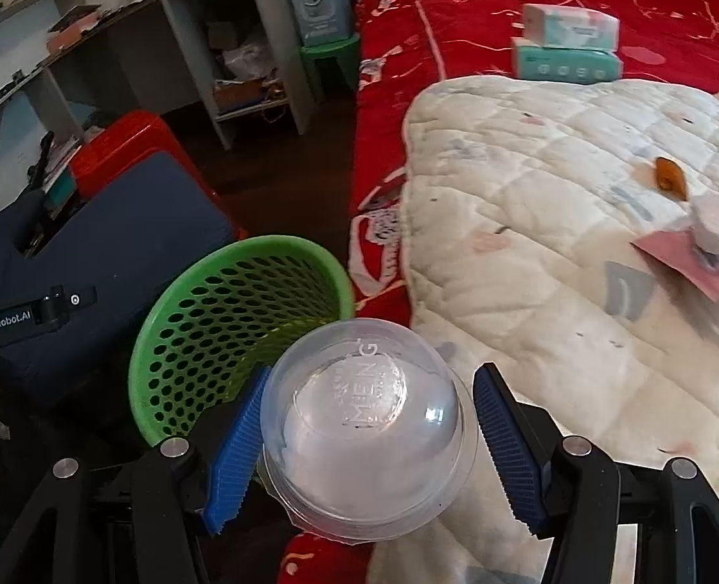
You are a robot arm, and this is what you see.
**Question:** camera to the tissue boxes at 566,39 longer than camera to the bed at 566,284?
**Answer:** yes

